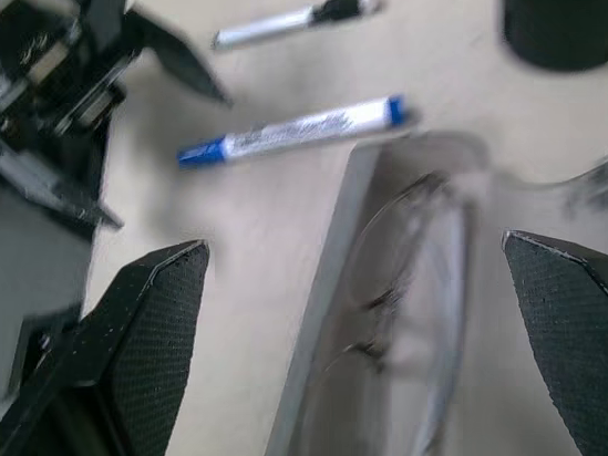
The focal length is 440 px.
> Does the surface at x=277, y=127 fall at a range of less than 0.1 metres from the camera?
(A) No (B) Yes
A
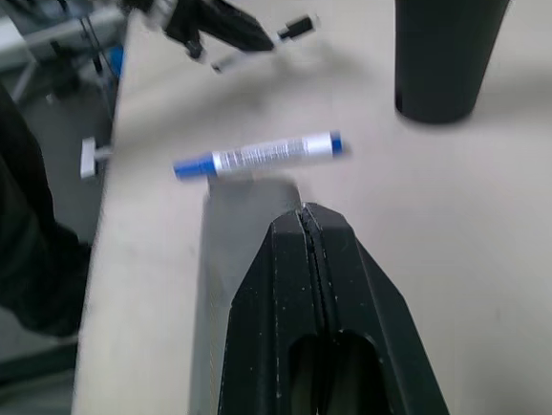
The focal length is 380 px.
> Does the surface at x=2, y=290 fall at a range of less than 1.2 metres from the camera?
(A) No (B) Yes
B
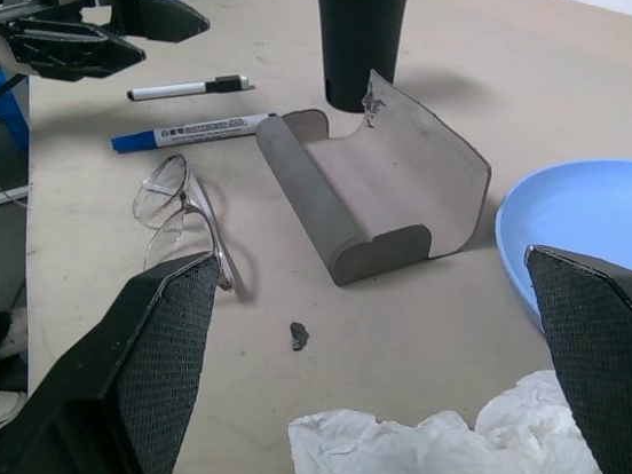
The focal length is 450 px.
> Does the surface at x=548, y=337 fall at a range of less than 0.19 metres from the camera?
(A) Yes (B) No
A
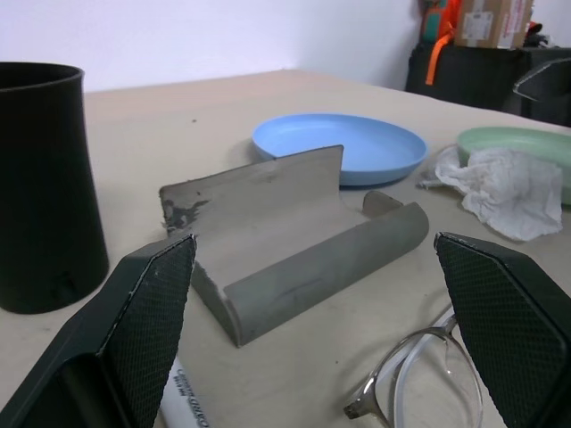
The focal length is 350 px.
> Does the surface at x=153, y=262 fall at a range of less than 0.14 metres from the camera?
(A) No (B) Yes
B
